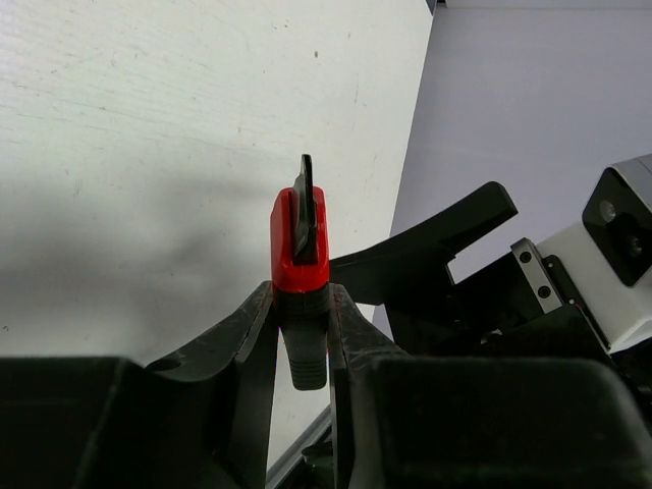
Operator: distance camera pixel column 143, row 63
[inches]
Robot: 8.4 inches
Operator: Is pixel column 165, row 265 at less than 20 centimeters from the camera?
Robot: no
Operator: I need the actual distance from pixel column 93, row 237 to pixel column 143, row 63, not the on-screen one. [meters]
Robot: 0.097 meters
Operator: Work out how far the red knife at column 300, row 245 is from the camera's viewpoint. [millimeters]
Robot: 108 millimeters
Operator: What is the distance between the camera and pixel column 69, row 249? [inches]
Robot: 7.9 inches
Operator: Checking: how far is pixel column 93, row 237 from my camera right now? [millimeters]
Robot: 211 millimeters
